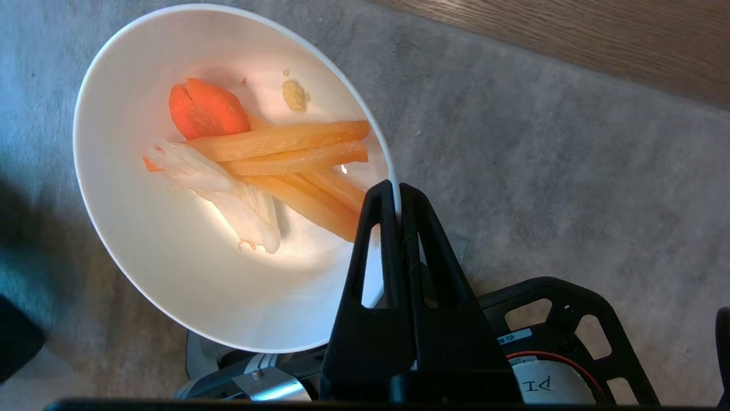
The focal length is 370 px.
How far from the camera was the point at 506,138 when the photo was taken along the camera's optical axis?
2.321 feet

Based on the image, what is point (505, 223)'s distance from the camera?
0.749 meters

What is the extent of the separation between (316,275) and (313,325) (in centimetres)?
2.4

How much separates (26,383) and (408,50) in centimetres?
137.8

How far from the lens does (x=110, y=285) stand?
92.5 cm

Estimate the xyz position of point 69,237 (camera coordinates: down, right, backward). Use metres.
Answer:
(0.074, -0.738, -0.905)

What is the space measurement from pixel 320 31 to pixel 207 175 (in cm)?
64.7

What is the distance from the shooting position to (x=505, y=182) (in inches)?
28.70

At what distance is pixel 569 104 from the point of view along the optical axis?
2.202 ft

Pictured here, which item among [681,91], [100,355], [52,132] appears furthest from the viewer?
[100,355]

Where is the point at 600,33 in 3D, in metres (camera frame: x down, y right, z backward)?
(-0.305, 0.411, -0.633)

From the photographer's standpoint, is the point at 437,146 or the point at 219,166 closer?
the point at 219,166

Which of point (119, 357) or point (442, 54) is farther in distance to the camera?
point (119, 357)

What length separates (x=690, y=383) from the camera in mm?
782

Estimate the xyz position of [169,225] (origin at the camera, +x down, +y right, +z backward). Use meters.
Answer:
(0.007, -0.081, -0.151)

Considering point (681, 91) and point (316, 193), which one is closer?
point (316, 193)

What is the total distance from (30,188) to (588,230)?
4.196 ft

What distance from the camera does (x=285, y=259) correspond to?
0.163m

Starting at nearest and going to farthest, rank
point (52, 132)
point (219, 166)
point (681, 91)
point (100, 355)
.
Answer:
point (219, 166)
point (681, 91)
point (52, 132)
point (100, 355)

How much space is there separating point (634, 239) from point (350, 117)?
2.633 ft

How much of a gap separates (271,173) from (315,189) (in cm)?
1.7

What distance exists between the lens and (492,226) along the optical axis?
75.5 centimetres

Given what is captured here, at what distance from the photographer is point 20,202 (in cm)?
89.9
